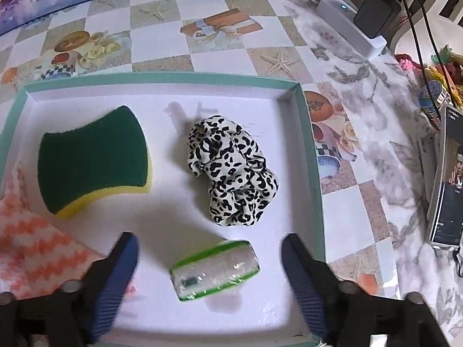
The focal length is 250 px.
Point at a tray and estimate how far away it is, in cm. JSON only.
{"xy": [256, 320], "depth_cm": 17.4}
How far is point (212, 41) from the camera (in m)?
0.272
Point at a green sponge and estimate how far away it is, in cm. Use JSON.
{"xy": [87, 163], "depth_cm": 18.2}
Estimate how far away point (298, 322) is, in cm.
17.3
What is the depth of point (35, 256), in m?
0.137
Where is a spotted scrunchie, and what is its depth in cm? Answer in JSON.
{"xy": [224, 152], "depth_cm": 17.5}
